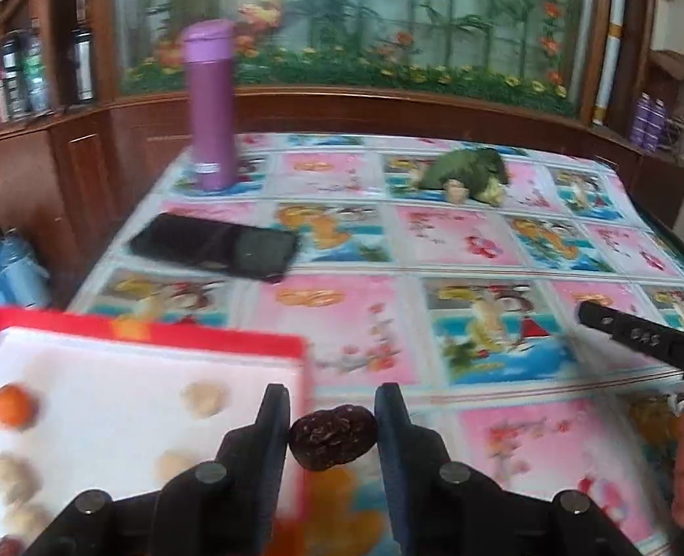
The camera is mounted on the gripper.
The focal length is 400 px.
**Tell me which of the dark brown wrinkled date @ (333, 437) and the fruit-print tablecloth @ (468, 245) sits nearer to the lens.
Options: the dark brown wrinkled date | the fruit-print tablecloth**
the dark brown wrinkled date

**Tell me which of the spot at pixel (374, 343) and the tall purple flask @ (210, 104) sits nearer to the lens.
Options: the tall purple flask @ (210, 104) | the spot at pixel (374, 343)**
the spot at pixel (374, 343)

**Tell me which of the small orange fruit @ (13, 407) and the red-rimmed white tray @ (127, 329) sits nearer to the lens.
Options: the small orange fruit | the red-rimmed white tray**
the small orange fruit

**Tell me which of the spot at pixel (664, 193) and the black tablet @ (215, 245) sits nearer to the lens.
Options: the black tablet @ (215, 245) | the spot at pixel (664, 193)**
the black tablet @ (215, 245)

**Tell me which of the spot at pixel (272, 324) and the spot at pixel (331, 45) sits nearer to the lens.
Options: the spot at pixel (272, 324) | the spot at pixel (331, 45)**
the spot at pixel (272, 324)

**Tell me which of the spot at pixel (176, 364) and the spot at pixel (232, 511) sits nearer to the lens.
Options: the spot at pixel (176, 364) | the spot at pixel (232, 511)**
the spot at pixel (232, 511)

